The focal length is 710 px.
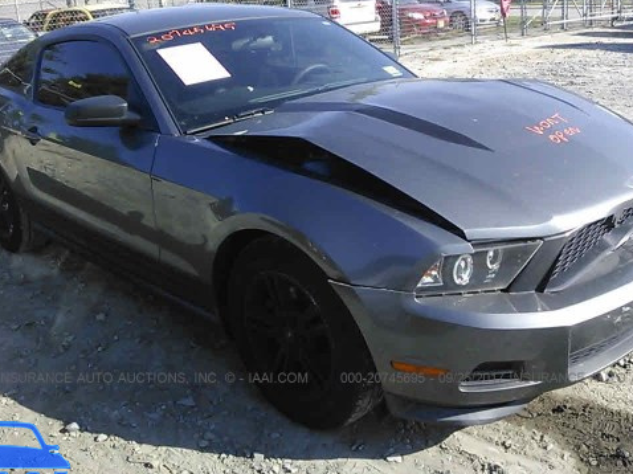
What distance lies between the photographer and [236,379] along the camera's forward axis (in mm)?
3372

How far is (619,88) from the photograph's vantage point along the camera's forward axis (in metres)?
10.5

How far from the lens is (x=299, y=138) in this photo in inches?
111

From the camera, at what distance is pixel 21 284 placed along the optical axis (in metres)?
4.57

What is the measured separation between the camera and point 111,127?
3.49m

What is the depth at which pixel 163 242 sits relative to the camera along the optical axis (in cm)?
328

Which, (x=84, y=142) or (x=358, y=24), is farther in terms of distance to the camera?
(x=358, y=24)

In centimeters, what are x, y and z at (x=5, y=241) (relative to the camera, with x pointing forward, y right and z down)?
(506, -219, 3)

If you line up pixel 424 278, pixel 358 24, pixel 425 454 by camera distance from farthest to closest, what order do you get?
pixel 358 24 > pixel 425 454 > pixel 424 278

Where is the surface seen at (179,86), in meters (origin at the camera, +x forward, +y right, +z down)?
(3.36, -0.65, -0.71)

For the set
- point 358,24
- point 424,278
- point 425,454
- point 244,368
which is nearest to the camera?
point 424,278

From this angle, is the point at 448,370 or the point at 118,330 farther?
the point at 118,330

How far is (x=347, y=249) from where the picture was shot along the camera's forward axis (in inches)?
96.4

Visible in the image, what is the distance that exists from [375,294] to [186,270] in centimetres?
113

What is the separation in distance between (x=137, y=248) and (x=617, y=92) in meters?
8.72

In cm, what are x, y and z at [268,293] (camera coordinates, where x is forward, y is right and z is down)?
(287, -19, 23)

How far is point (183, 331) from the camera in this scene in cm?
382

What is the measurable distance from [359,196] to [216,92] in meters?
1.21

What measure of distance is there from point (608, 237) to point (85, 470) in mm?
2235

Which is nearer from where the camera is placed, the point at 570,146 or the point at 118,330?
the point at 570,146

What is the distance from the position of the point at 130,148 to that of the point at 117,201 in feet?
1.04

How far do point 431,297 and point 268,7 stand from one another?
8.32 ft

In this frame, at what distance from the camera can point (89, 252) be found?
3981 millimetres
